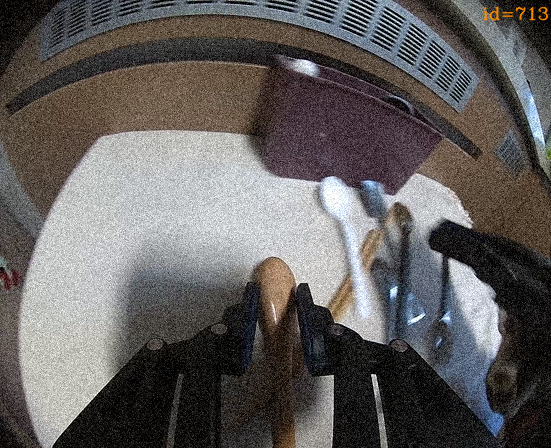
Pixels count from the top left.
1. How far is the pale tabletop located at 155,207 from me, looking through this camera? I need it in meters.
0.151
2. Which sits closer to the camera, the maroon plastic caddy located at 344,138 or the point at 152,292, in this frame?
point at 152,292
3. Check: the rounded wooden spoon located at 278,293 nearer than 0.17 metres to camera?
yep
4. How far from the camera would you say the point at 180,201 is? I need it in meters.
0.161
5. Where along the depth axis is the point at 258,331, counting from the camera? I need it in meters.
0.122
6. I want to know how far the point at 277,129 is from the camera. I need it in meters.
0.165
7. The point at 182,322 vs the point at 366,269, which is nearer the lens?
point at 182,322
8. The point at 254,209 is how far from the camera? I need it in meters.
0.175
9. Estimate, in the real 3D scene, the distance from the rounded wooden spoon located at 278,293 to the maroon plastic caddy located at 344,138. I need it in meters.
0.140
